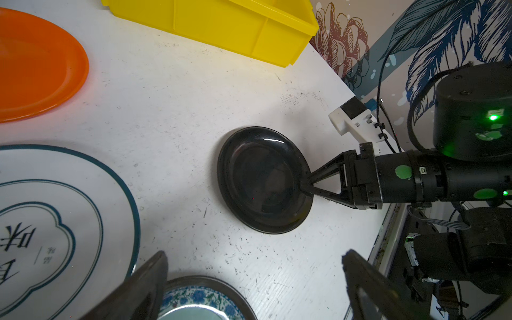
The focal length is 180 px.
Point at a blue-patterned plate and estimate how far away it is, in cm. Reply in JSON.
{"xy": [203, 298], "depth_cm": 17.7}
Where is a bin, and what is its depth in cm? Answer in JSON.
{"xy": [267, 30], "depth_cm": 33.2}
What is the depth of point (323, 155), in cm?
34.4
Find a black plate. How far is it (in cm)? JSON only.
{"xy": [262, 164], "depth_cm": 27.6}
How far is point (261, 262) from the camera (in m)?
0.22
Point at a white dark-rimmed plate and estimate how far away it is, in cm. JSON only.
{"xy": [70, 224], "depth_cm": 16.3}
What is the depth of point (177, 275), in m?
0.18
